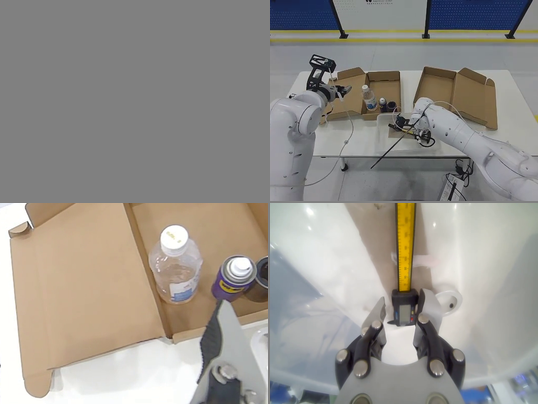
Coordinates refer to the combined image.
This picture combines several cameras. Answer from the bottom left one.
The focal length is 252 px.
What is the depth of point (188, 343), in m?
0.413
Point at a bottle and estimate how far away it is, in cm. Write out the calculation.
Position in the image: (176, 265)
Endpoints: (152, 271), (201, 256)
Span in pixels = sqrt((201 - 152)**2 + (271 - 256)**2) = 51 px
Actual span ~ 6.3 cm
Depth = focal length * actual span / span in pixels = 252 * 6.3 / 51 = 31.1 cm
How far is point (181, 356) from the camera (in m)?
0.410
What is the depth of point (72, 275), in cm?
46.7
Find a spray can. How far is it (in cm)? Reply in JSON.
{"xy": [234, 277], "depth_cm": 32.4}
